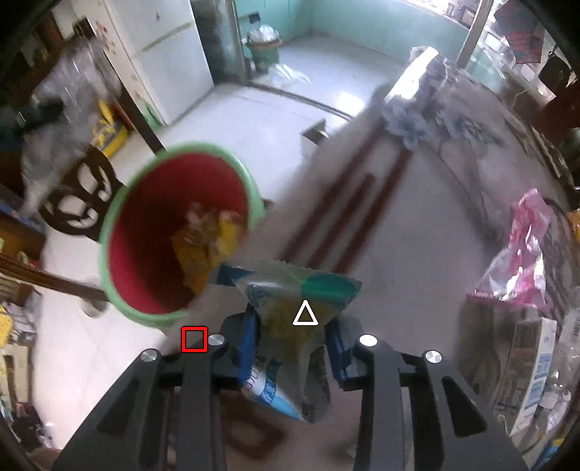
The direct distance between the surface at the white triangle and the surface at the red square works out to 3.3 inches.
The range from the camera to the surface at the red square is 4.9 inches.
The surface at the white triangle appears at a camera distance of 3.4 inches.
